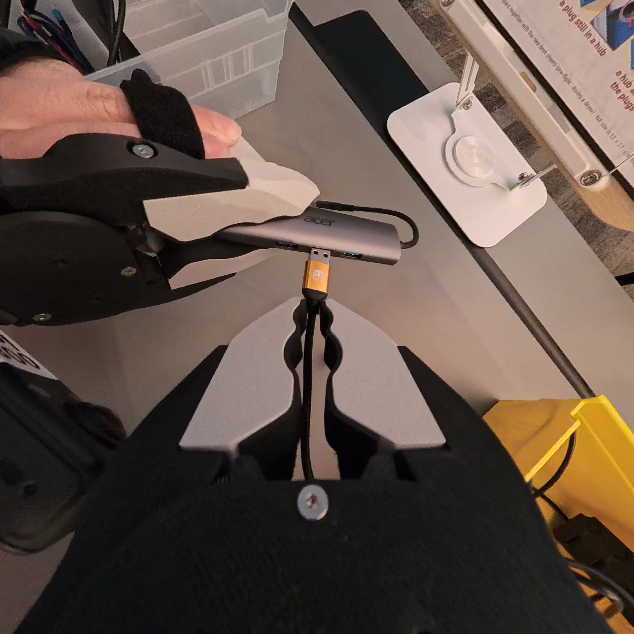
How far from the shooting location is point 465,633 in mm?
37

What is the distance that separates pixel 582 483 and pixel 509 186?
0.37 metres

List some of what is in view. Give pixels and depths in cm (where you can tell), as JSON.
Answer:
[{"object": "clear plastic bin", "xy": [212, 51]}, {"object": "smooth grey table", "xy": [343, 144], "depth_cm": 34.3}]

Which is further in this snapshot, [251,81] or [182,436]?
[251,81]

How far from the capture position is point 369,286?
0.32m

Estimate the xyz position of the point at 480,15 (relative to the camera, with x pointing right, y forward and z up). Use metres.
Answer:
(0.131, 0.214, 0.243)

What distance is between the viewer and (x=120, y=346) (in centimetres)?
25.5

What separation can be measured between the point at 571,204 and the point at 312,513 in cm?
200.0

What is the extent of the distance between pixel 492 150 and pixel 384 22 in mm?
248

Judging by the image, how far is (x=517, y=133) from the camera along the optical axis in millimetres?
1423

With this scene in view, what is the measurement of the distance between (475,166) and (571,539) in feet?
1.47

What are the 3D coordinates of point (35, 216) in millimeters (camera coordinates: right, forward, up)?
(-83, 78, 29)

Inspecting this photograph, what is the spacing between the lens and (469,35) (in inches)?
8.73

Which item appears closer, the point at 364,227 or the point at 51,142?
the point at 51,142

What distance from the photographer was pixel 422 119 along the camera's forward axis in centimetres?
37.0

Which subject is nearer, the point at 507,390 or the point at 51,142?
the point at 51,142

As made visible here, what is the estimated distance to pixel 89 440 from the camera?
0.08m

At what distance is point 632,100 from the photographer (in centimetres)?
19.3
